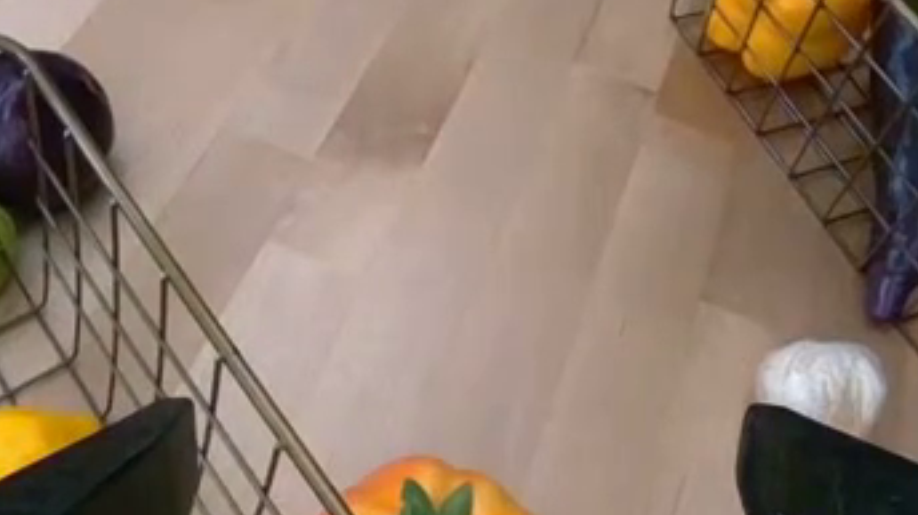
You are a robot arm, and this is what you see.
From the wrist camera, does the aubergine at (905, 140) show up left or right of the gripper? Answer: right
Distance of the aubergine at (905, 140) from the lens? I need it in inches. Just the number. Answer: 15.7
